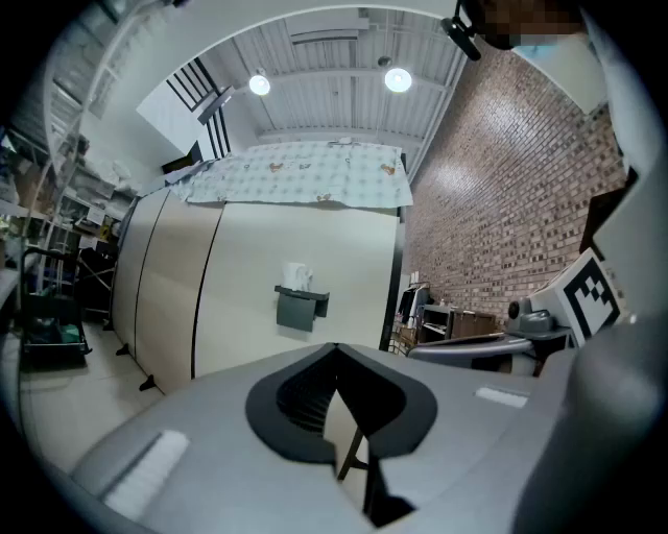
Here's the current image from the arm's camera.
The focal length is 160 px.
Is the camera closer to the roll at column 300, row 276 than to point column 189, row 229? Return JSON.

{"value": true}

